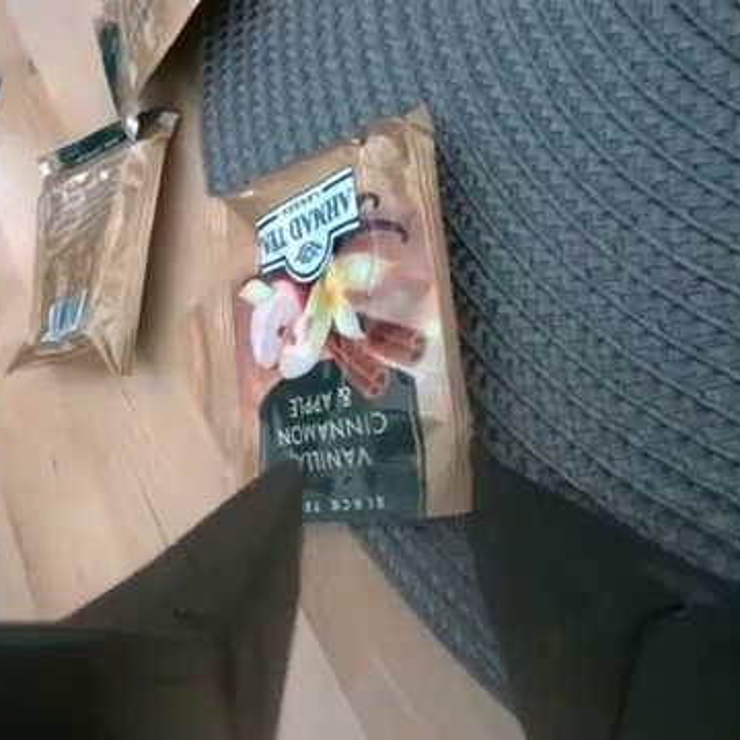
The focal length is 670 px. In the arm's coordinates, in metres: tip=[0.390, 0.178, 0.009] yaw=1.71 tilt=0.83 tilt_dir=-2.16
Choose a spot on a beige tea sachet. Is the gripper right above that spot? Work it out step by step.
Beige tea sachet: at (352, 329)
Spot straight below the gripper: (394, 488)
Offset right in the picture ≈ -0.005 m
Offset up in the picture ≈ 0.026 m
Picture right, in the arm's axes = (cos(yaw), sin(yaw)) = (cos(1.71), sin(1.71)) = (-0.139, 0.990)
Picture up, in the arm's axes = (-sin(yaw), cos(yaw)) = (-0.990, -0.139)
Move = offset right × picture right + offset up × picture up = -0.005 × (-0.139, 0.990) + 0.026 × (-0.990, -0.139) = (-0.025, -0.009) m
Target = tip + move = (0.390, 0.178) + (-0.025, -0.009) = (0.365, 0.169) m
Distance to move = √((-0.025)² + (-0.009)²) = 0.027 m
Lined up (within 0.02 m)? 0.027 ≥ 0.02, so no
